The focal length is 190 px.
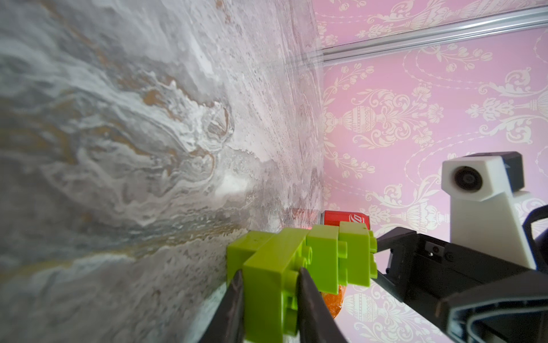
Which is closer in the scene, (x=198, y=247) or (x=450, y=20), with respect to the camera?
(x=198, y=247)

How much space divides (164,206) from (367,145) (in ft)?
2.11

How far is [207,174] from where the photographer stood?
0.10 meters

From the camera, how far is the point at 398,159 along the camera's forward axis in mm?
581

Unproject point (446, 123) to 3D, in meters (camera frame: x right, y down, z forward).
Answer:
(0.496, -0.118, 0.544)

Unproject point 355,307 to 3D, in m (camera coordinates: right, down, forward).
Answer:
(0.266, 0.412, 0.609)

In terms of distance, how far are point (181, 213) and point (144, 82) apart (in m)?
0.05

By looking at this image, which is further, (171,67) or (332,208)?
(332,208)

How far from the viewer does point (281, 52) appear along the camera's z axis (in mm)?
208

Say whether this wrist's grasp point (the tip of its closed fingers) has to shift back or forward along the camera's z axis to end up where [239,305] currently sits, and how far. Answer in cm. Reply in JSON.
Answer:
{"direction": "back", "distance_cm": 2.1}

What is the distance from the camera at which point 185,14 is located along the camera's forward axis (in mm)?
82

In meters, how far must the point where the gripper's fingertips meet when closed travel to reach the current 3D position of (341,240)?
0.06

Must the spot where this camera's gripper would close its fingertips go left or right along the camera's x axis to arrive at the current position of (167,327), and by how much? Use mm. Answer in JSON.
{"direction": "left", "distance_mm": 40}

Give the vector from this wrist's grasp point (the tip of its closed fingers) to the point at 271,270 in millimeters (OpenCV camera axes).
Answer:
(0, -10, -14)

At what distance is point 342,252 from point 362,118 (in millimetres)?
587

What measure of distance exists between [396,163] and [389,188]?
74 mm

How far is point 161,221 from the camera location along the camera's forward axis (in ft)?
0.23

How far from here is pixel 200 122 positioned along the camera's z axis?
90 millimetres

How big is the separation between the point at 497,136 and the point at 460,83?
0.16 metres

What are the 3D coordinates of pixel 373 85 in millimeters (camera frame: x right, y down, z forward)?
(320, -246, 609)

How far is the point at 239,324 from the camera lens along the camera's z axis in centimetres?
7.6

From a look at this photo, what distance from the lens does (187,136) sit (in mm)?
83

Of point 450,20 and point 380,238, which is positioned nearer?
point 380,238

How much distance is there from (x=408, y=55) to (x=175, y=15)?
722 millimetres

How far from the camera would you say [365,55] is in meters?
0.61

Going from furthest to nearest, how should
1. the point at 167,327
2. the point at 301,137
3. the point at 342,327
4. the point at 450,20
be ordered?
the point at 342,327 > the point at 450,20 > the point at 301,137 > the point at 167,327

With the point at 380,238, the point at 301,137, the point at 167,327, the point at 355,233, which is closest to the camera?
the point at 167,327
